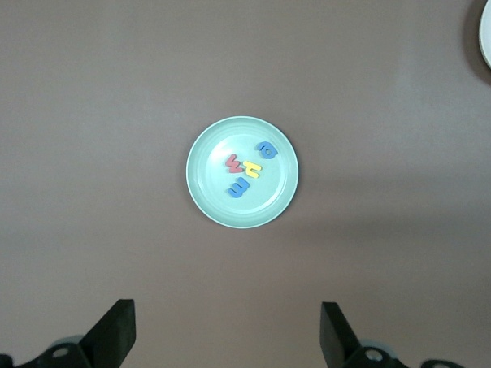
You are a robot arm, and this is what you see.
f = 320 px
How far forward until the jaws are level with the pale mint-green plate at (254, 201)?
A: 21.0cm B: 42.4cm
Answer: B
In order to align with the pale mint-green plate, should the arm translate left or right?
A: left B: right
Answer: B
